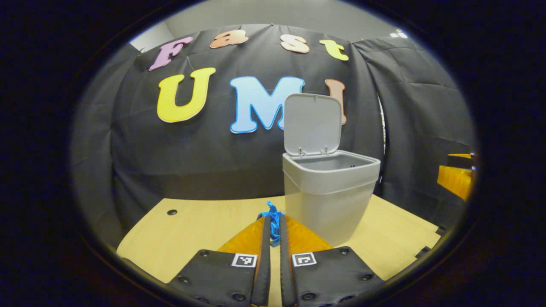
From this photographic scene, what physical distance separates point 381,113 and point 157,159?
144.1 cm

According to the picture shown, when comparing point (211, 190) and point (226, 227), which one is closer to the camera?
point (226, 227)

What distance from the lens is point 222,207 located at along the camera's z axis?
0.587 metres

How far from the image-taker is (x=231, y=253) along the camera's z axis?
0.068m

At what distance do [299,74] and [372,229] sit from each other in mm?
906

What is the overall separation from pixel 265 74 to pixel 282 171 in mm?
592

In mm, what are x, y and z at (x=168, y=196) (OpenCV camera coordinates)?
(-599, 245, 597)

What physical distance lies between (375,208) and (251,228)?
25.63 inches

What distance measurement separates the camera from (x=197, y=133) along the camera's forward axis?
571 millimetres

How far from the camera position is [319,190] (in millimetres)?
238

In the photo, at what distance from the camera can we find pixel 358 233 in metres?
0.345

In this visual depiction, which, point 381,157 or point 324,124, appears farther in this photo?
point 381,157

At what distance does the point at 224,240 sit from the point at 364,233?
0.497 metres

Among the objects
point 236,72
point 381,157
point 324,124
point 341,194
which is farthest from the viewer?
point 381,157

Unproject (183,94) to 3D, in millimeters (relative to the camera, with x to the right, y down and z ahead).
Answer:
(-449, -372, 508)

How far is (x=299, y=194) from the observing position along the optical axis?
0.944ft

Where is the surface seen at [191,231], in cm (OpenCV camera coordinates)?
(-31.3, 31.7, 39.0)

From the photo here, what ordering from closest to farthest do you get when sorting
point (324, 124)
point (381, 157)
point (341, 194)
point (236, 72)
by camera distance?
point (341, 194) < point (324, 124) < point (236, 72) < point (381, 157)

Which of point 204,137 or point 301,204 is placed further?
point 204,137

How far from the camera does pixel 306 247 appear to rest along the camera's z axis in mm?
77

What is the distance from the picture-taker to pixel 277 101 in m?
0.618

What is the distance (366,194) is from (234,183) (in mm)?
583

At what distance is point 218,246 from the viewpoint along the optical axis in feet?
1.100
